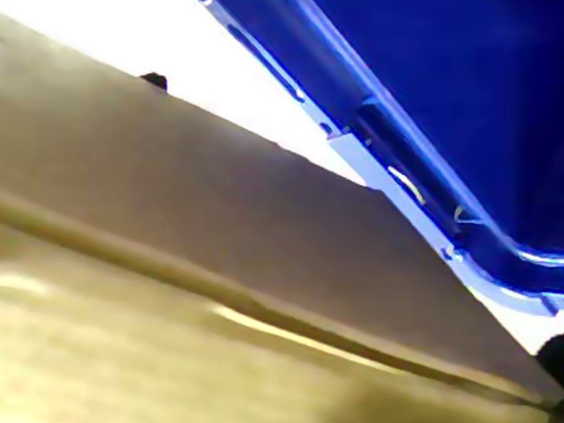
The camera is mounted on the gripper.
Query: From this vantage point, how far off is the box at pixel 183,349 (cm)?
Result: 8.7
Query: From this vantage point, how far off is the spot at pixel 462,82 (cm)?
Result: 26.5
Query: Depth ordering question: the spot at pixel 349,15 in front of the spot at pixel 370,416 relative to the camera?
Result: No.
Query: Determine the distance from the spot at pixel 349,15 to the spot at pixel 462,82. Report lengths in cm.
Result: 5.6
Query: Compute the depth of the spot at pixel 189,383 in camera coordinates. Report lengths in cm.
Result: 9.1
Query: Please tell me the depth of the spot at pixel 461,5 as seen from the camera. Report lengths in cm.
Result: 26.2
